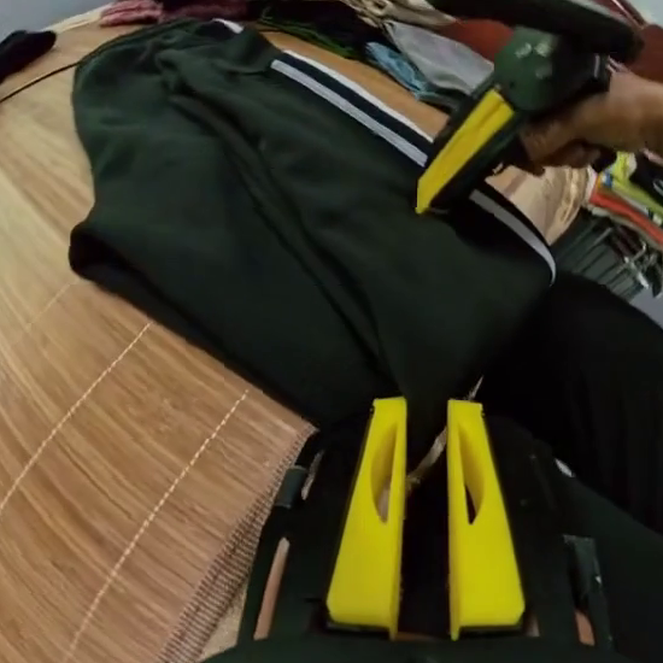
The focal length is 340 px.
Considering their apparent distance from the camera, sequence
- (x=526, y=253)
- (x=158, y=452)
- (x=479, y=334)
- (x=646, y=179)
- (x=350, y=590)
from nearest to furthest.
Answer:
(x=350, y=590)
(x=158, y=452)
(x=479, y=334)
(x=526, y=253)
(x=646, y=179)

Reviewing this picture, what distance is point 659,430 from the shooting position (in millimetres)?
256

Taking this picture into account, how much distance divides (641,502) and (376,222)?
1.394 ft

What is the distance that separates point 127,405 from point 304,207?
0.169 m

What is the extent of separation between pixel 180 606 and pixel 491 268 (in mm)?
312

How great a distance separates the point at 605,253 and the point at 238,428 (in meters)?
1.157

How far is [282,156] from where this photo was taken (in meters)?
0.266

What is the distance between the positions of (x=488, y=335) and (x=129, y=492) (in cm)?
24.7

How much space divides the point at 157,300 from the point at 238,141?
15.6cm

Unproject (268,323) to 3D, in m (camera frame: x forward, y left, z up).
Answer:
(0.198, 0.036, 0.005)

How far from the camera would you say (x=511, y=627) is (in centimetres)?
4.2

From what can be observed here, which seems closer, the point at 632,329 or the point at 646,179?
the point at 632,329

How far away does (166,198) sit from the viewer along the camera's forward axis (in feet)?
0.757

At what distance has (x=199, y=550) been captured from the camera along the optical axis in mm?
144

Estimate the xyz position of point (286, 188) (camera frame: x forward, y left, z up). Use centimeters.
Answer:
(24.9, 3.6, 10.5)

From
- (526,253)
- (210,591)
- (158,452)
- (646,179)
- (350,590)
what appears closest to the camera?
(350,590)

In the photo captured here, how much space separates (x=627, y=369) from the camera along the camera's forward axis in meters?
0.301

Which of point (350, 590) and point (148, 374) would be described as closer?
point (350, 590)

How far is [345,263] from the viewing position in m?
0.224

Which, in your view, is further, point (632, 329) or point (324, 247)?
point (632, 329)

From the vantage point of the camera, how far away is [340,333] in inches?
8.18

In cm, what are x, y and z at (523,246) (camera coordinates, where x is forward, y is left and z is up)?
(29.4, -17.8, 9.1)

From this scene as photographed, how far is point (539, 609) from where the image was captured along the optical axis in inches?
1.65
